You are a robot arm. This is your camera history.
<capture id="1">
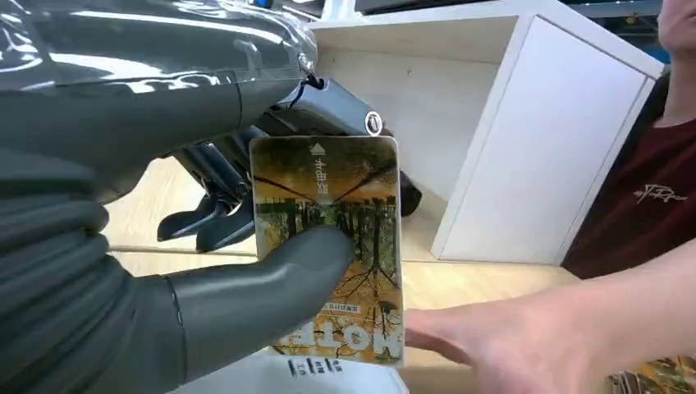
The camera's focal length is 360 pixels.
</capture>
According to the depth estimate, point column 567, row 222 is 42 cm from the camera.
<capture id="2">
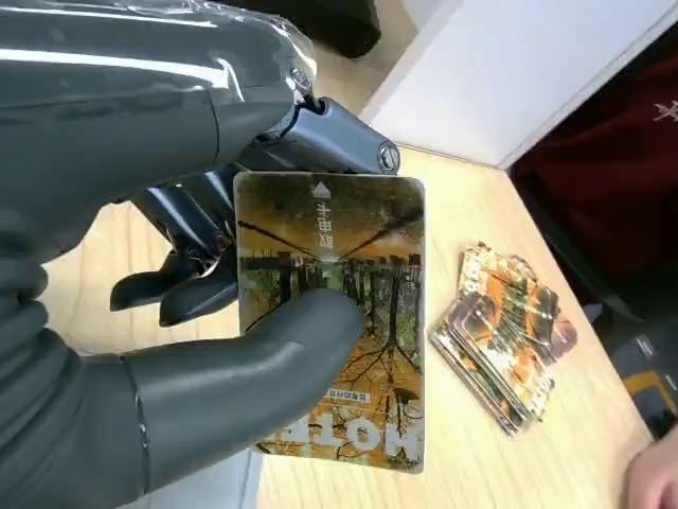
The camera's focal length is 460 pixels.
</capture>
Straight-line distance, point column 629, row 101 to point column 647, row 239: 18 cm.
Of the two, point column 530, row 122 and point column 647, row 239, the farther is point column 647, row 239.
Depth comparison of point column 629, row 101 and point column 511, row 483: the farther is point column 629, row 101.
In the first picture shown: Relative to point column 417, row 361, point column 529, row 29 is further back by 8 cm.
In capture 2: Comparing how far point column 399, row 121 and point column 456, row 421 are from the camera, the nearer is point column 456, row 421.
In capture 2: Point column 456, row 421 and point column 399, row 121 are 24 cm apart.
